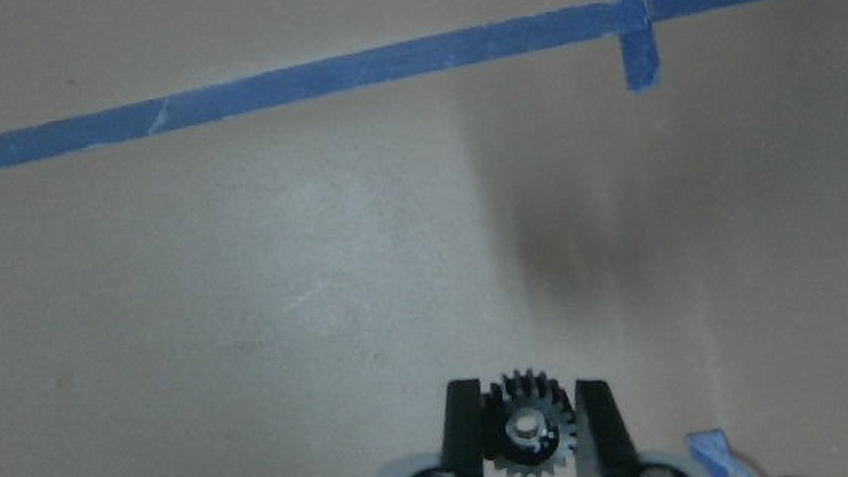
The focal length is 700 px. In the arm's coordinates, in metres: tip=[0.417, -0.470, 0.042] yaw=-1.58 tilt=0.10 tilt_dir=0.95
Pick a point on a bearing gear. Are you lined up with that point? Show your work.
Bearing gear: at (530, 421)
Spot straight below the gripper: (528, 429)
Gap right in the picture ≈ 0.001 m
Gap up in the picture ≈ 0.004 m
Picture right, in the arm's axes = (cos(yaw), sin(yaw)) = (cos(-1.58), sin(-1.58)) = (-0.009, -1.000)
Picture up, in the arm's axes = (-sin(yaw), cos(yaw)) = (1.000, -0.009)
Move = gap right * picture right + gap up * picture up = 0.001 * (-0.009, -1.000) + 0.004 * (1.000, -0.009) = (0.004, -0.001) m
Target = tip + move = (0.417, -0.470) + (0.004, -0.001) = (0.421, -0.471) m
Distance to move = sqrt(0.004^2 + (-0.001)^2) = 0.004 m
Lined up (within 0.02 m)? 0.004 < 0.02, so yes
